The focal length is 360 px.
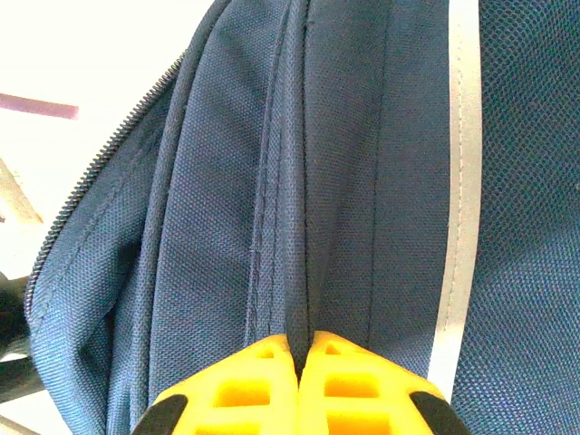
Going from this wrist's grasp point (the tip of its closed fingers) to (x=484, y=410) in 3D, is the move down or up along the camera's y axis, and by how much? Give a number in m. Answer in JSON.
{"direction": "down", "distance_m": 0.022}

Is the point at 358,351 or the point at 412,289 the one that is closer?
the point at 358,351

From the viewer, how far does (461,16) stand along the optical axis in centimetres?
10.2

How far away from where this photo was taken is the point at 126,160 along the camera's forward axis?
0.107 meters

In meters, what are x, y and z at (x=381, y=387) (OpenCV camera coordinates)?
(0.017, 0.032, 0.066)

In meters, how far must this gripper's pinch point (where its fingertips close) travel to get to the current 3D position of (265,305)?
0.015

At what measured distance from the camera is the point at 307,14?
8.9 centimetres

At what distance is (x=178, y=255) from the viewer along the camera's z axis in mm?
99

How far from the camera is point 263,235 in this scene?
10.0cm

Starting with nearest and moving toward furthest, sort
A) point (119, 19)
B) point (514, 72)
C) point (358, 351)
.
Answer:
point (358, 351)
point (514, 72)
point (119, 19)

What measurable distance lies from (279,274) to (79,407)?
0.081m

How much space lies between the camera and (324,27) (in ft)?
0.299

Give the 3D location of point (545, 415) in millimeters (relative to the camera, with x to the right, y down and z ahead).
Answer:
(76, 60, 106)

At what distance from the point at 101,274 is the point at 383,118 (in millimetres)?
98

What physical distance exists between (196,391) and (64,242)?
0.070 meters

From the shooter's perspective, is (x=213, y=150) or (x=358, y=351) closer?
(x=358, y=351)

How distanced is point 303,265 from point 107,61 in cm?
48.8

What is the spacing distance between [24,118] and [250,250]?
56.9cm

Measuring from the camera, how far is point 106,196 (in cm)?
10.6

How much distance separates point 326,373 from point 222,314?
4.2cm

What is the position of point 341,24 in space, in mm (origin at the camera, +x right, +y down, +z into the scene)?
(13, -52, 95)

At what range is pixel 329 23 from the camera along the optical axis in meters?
0.092

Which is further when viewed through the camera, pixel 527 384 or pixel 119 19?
pixel 119 19

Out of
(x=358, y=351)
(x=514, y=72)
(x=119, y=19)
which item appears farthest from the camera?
(x=119, y=19)

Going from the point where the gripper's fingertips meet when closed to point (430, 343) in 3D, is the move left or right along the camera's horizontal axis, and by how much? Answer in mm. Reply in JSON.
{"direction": "right", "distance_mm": 40}

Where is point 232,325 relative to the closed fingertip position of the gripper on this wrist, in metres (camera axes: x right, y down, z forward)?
(-0.019, -0.004, 0.010)

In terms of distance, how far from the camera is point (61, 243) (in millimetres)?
105
